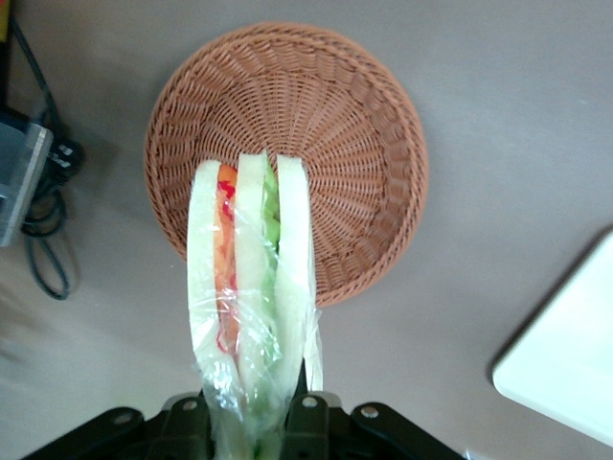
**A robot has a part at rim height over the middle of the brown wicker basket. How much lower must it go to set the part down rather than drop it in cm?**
5

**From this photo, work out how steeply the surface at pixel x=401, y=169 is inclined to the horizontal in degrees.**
63

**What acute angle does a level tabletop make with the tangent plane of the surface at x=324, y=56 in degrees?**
60

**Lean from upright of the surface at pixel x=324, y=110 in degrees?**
89

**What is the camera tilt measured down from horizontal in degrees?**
69

